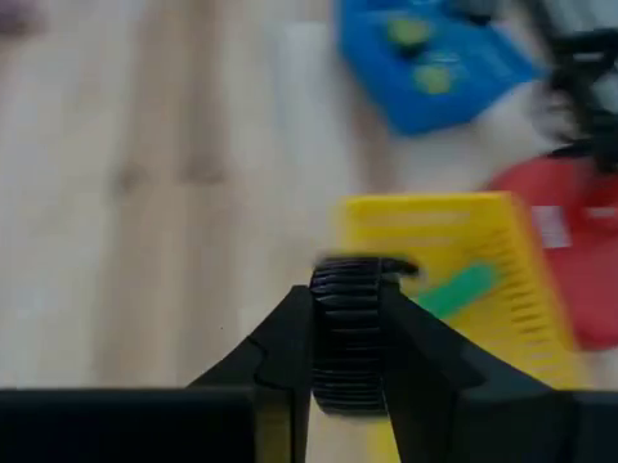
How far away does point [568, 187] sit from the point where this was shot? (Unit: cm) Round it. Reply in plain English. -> From the viewpoint of this photo, point [568, 187] is 31 cm away.
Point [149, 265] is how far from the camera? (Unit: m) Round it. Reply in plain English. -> From where the picture was taken, point [149, 265] is about 0.26 m away.
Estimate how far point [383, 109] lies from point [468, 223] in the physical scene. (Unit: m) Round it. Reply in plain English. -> The 3D distance between point [468, 223] and point [383, 109] comes to 0.13 m.
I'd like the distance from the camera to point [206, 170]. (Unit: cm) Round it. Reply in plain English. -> Relative to the camera, point [206, 170] sits at a depth of 30 cm.
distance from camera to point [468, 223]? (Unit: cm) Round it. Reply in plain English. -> Point [468, 223] has a depth from the camera of 28 cm.
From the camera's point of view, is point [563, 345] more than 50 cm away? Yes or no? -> No.
